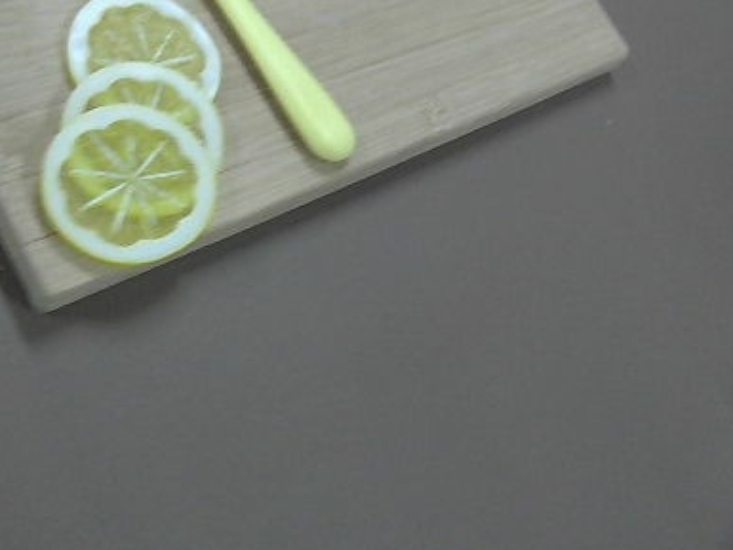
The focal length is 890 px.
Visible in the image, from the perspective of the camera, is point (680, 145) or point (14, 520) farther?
point (680, 145)

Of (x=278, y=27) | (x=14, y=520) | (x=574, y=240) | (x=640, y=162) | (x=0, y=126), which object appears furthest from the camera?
(x=640, y=162)

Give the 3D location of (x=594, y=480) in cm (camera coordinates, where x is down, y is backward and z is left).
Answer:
(8.6, -37.6, -9.6)

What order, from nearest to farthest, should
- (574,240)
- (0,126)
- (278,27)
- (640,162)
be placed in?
1. (0,126)
2. (278,27)
3. (574,240)
4. (640,162)

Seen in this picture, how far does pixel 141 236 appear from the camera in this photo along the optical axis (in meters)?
0.30

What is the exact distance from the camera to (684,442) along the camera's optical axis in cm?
40.6

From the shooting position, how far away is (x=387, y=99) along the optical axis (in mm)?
387

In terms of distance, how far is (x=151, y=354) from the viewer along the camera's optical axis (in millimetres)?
312

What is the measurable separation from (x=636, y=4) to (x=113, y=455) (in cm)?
39.0

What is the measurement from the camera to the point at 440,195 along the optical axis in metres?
0.40

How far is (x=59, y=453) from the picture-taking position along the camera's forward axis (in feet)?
0.94

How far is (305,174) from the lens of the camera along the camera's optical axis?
1.158 ft

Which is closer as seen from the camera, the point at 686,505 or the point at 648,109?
the point at 686,505

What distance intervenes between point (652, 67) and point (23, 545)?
0.40m

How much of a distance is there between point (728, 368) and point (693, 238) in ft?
0.23

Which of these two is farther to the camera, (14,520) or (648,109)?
(648,109)

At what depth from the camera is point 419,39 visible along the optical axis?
411 mm

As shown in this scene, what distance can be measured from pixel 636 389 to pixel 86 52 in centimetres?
27.5

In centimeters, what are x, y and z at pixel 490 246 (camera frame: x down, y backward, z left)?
(-1.3, -40.3, -5.6)

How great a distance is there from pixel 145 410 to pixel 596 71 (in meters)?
0.29

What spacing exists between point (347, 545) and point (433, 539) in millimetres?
35

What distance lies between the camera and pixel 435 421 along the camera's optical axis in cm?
35.5

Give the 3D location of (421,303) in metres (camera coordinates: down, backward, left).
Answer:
(0.012, -0.375, -0.023)
